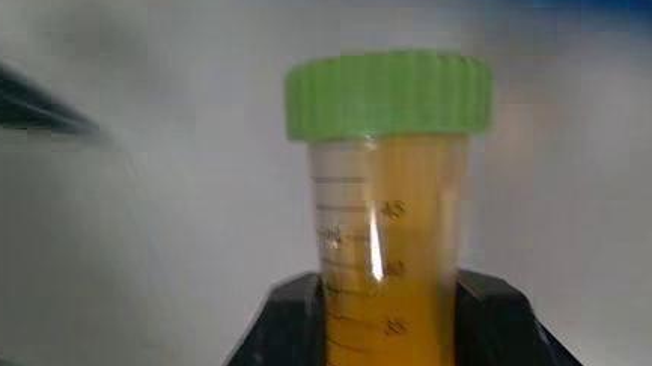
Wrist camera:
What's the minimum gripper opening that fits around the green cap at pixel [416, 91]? 0.4in
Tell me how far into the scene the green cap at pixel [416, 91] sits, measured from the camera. Looks like 3.2in.
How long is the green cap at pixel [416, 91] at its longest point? About 1.2in.
